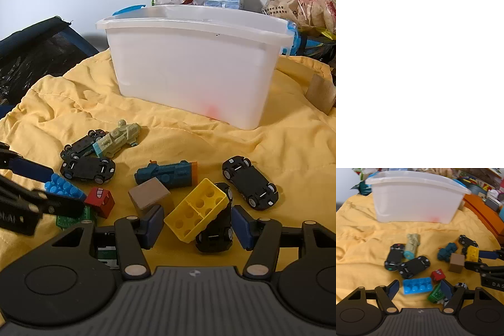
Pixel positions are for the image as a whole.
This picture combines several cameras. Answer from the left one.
If you measured the hollow yellow plastic building brick seen at 197,213 with a tape, what would you get along its longest side, in cm? Just the number. -> 4.6
What's the minimum gripper opening that fits around the hollow yellow plastic building brick seen at 197,213, in cm? Just the number. -> 2.5
closer one? the overturned black toy car seen at 217,233 / the rumpled yellow quilt seen at 298,152 -> overturned black toy car
